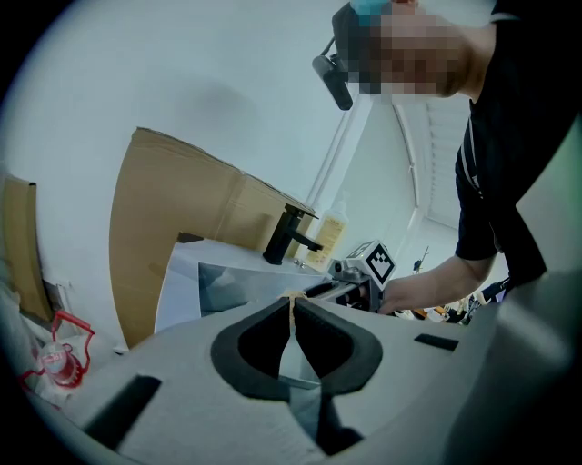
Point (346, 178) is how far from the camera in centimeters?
94.7 centimeters
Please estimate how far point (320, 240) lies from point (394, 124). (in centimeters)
195.5 centimeters
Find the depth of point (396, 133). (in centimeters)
129.8 centimeters
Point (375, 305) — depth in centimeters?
19.2 centimeters
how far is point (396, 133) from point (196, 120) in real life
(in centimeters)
217.4 centimeters
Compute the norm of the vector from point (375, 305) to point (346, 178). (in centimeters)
95.6 centimeters
